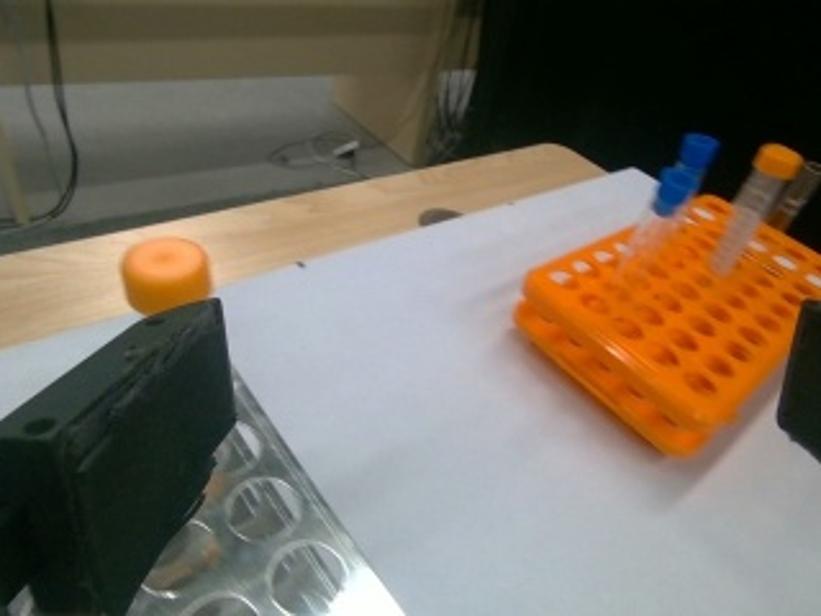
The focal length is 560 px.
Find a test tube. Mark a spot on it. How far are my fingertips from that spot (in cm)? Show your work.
Where the fingertips would meet: pixel (495, 317), depth ≈ 11.2 cm
Test tube: pixel (776, 162), depth ≈ 30.7 cm
Forward = object depth - fingertip depth = 30.7 - 11.2 = 19.5 cm
Right of the fingertips ≈ 17.4 cm
Down from the fingertips ≈ -8.3 cm
Total distance = √(forward² + right² + down²) = √(19.5² + 17.4² + (-8.3)²) = 27.4 cm
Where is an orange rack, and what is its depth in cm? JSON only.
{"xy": [670, 345], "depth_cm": 29.0}
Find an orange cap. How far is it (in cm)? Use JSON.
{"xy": [165, 263], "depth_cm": 14.1}
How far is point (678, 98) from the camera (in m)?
1.14
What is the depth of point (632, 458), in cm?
29.1
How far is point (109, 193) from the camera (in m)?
1.49
